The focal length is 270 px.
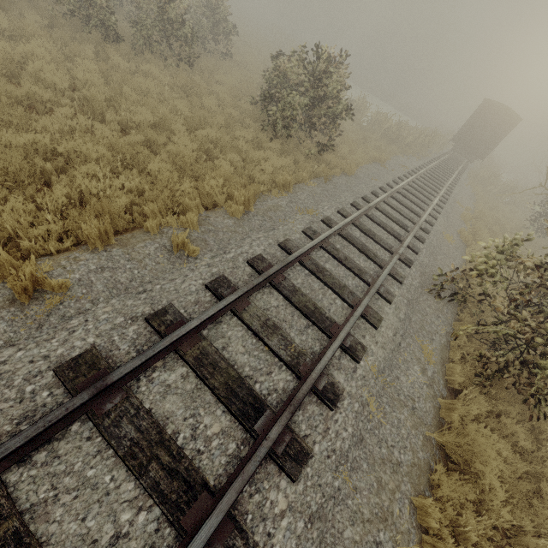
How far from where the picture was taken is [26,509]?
207 cm

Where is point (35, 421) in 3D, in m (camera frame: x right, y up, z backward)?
(-1.95, -1.21, -2.24)

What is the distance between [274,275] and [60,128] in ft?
19.1

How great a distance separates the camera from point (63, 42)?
353 inches

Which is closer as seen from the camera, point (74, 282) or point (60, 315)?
point (60, 315)

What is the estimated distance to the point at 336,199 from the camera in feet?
28.3

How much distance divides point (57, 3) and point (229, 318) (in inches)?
517

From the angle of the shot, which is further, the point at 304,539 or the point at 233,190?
the point at 233,190

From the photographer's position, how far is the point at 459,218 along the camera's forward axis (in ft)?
43.2

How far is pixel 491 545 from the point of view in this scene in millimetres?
3816

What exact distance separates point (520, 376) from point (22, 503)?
7229 mm

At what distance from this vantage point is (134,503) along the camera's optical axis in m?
2.31

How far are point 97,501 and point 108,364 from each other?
1.15m

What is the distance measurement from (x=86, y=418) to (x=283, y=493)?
2.06 metres

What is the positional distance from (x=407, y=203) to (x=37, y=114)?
37.8 ft

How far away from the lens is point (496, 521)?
3.98 meters

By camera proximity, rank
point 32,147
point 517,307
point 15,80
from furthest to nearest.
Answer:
1. point 15,80
2. point 517,307
3. point 32,147

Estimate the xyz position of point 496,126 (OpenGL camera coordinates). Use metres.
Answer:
(18.80, 12.50, -23.19)

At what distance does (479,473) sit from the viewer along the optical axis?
3.89m

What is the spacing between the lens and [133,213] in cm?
543

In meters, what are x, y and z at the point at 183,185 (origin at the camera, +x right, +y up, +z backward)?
(-2.07, 2.03, -6.28)

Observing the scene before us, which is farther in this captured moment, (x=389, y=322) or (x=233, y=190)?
(x=233, y=190)

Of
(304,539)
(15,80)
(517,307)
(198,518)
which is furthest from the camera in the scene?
(15,80)
